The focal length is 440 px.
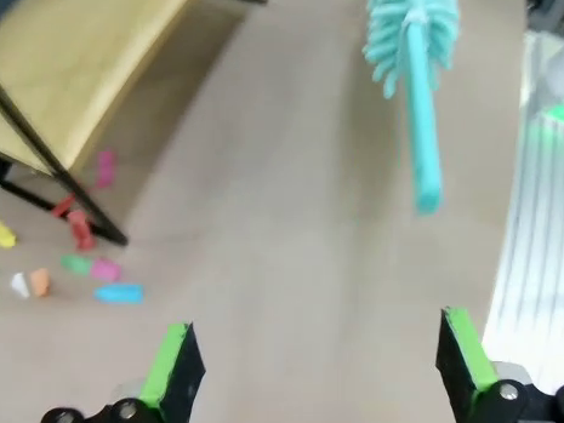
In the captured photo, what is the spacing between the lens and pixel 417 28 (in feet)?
0.884

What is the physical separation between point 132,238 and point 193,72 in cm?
23.3

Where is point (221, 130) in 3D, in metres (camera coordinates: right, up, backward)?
(-0.072, 0.097, -0.517)

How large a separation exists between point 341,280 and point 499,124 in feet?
0.995

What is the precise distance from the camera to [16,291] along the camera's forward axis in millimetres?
436

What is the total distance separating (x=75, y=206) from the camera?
0.476 m

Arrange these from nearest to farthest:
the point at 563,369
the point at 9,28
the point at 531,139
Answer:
the point at 9,28 → the point at 563,369 → the point at 531,139

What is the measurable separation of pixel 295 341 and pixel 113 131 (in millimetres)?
331

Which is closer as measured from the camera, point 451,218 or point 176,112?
point 451,218

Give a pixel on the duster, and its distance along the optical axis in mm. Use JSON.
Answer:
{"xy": [412, 43], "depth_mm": 267}

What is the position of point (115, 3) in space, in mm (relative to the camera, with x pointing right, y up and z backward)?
(-166, 206, -382)

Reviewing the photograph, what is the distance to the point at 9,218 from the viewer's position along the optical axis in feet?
1.539

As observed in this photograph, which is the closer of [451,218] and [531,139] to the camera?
[451,218]

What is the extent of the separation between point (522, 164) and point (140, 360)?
25.64 inches

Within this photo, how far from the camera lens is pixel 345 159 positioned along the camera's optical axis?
0.504m

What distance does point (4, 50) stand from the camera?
1.191ft

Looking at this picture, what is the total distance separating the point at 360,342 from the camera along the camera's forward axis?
0.426 m

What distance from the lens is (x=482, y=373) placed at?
102 mm
